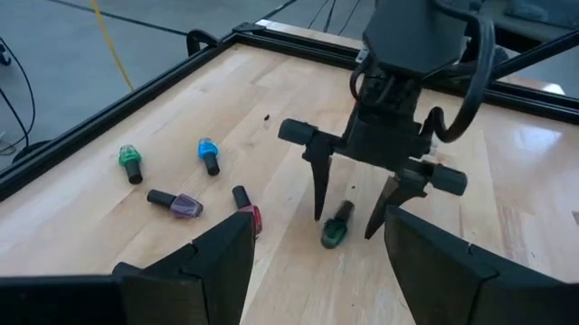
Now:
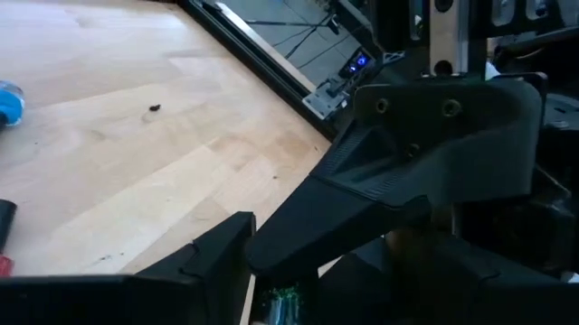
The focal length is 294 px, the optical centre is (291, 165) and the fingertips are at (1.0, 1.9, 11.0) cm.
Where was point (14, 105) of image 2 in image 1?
[212, 147]
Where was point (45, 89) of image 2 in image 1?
[214, 134]
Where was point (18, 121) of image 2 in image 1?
[218, 153]
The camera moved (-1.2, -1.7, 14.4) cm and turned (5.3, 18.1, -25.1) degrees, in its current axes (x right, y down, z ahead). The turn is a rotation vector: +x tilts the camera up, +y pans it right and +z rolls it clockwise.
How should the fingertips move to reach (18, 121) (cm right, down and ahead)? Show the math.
In image 1: (218, 153)
Lens distortion: small
Corrected for the turn = (218, 153) rotated by (-5.3, -18.1, 25.1) degrees = (119, 124)
Parallax in x = 119 - 18 = 101 px
Pixels from centre = 119 - 291 = -172 px
Depth = (focal length * move right - pixels from centre * move ahead) / parallax = (294 * (-1.2) - (-172) * 14.4) / 101 = (-352.8 - (-2476.8)) / 101 = 2124 / 101 = 21.0 cm
Right of the camera: about -19.8 cm
Down from the camera: about -3.2 cm
From the fingertips = (right, down, depth) - fingertips = (-19.8, -3.2, 21.0) - (1.0, 1.9, 11.0) = (-20.8, -5.1, 10.0) cm
Is that point where the fingertips would close? no
